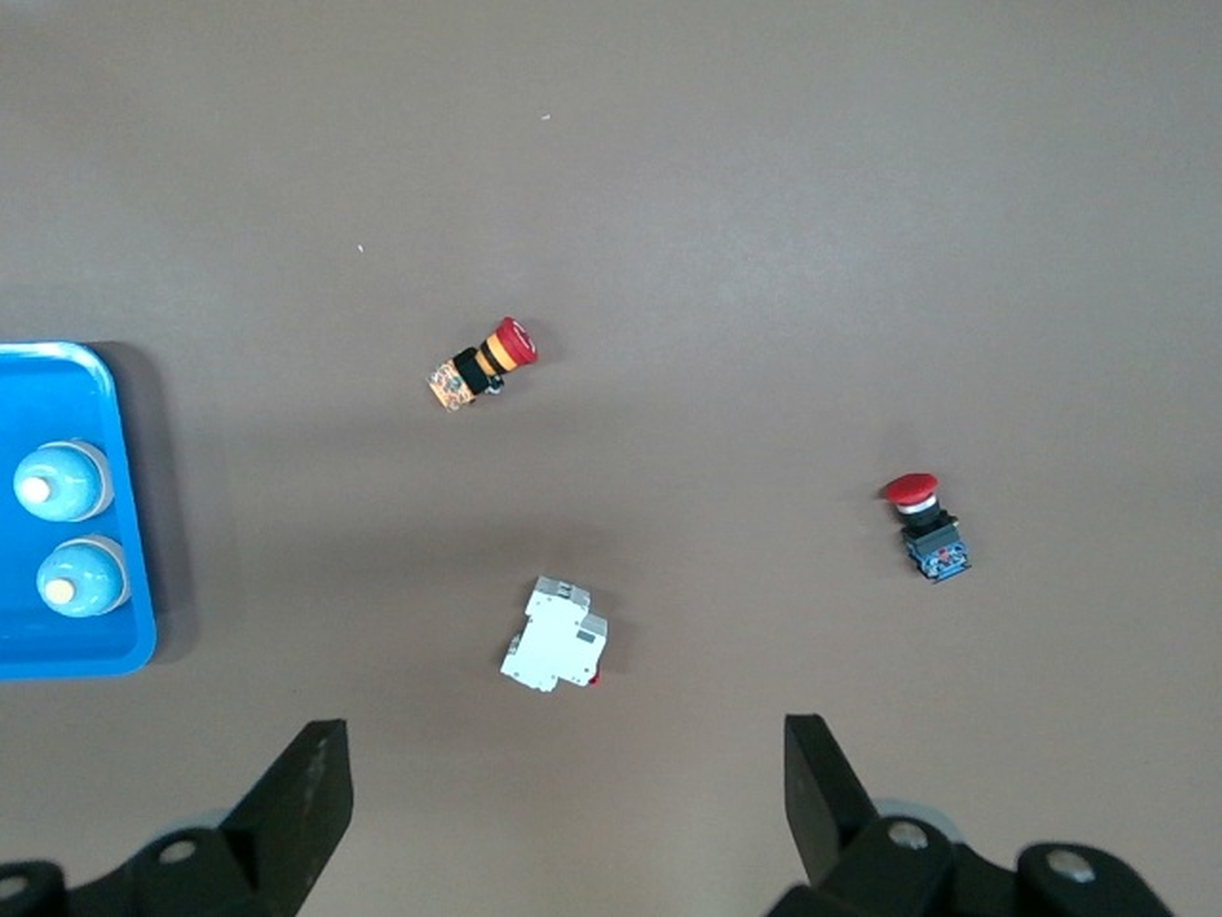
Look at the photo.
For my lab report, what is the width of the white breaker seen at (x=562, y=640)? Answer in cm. I'd put it at 5.9 centimeters.
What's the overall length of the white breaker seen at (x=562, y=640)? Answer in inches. Looks like 3.3 inches.
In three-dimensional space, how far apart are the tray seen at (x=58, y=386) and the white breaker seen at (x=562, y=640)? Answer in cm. Looks like 44.1 centimeters.
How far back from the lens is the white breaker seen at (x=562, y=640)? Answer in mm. I'd estimate 566 millimeters.
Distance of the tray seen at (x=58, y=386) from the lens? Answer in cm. The camera is 57.2 centimeters from the tray seen at (x=58, y=386).
